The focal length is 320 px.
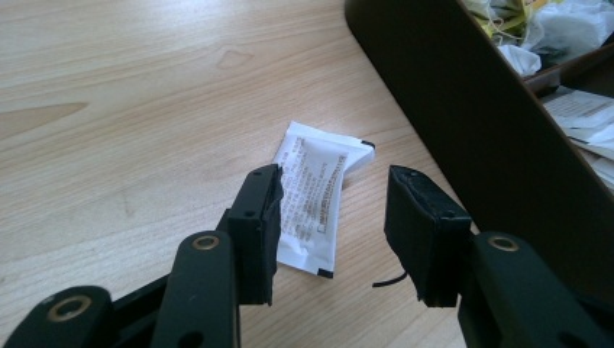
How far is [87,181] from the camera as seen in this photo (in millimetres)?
132

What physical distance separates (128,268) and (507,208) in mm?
169

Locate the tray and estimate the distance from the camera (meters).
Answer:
(449, 93), 0.153 meters

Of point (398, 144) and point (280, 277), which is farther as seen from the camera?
point (398, 144)

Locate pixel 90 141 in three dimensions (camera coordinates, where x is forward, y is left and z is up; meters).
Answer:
(0.139, 0.096, 0.015)

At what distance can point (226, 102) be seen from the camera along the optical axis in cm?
16.2

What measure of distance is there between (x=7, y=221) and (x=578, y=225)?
222 millimetres

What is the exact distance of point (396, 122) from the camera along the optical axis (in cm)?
18.3

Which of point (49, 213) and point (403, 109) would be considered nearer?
point (49, 213)

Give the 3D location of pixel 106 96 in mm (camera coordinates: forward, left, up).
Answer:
(148, 95, 37)

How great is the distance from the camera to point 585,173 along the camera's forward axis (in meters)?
0.11

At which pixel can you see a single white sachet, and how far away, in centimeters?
(313, 196), 14.4 centimeters

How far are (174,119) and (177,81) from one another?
22 millimetres

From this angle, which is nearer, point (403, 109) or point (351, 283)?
point (351, 283)

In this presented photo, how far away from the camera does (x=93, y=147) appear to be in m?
0.14

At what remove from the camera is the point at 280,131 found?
163 millimetres

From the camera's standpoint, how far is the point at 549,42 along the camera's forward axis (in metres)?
0.17

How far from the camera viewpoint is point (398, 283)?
0.15 m

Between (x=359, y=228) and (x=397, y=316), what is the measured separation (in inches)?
1.69
